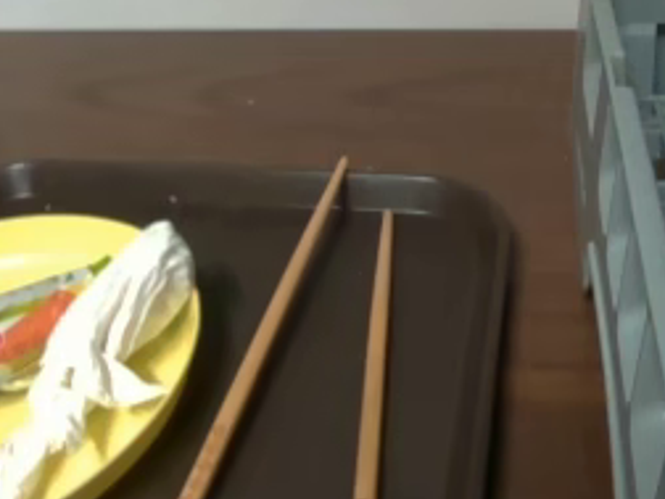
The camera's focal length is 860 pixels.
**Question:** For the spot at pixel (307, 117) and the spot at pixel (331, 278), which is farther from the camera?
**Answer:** spot at pixel (307, 117)

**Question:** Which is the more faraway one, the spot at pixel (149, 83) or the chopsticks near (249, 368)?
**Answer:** spot at pixel (149, 83)

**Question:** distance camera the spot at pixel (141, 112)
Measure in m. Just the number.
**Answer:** 0.540

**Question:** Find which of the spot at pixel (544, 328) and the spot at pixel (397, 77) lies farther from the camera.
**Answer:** spot at pixel (397, 77)

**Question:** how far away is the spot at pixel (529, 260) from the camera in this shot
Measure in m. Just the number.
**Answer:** 0.382

